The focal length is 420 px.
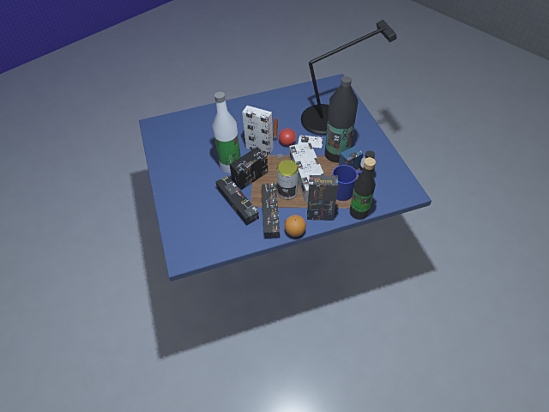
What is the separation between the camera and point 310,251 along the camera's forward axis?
6.708 feet

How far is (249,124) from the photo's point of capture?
1.417 meters

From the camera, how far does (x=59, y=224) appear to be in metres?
2.187

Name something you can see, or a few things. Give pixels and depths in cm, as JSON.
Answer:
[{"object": "box", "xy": [249, 167], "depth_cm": 135.5}, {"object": "mug", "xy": [345, 177], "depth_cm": 138.2}, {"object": "bottle", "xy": [363, 190], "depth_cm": 120.9}]

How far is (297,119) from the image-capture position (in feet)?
5.271

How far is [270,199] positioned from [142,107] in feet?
5.707

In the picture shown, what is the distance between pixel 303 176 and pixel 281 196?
98 millimetres

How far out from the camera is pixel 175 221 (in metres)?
1.336

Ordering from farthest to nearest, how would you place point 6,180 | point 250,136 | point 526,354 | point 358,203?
point 6,180
point 526,354
point 250,136
point 358,203

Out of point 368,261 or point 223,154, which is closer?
point 223,154

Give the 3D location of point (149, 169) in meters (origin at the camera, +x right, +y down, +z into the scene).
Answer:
(-0.435, -0.127, 1.474)

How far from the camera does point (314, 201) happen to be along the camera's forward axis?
1248mm

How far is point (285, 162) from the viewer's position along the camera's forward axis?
1307 mm

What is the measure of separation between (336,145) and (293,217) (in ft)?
1.019

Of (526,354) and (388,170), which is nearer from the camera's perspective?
(388,170)

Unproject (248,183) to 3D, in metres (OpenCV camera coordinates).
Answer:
(-0.087, -0.075, 1.406)

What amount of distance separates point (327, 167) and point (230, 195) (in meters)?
0.352

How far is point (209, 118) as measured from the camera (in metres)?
1.627
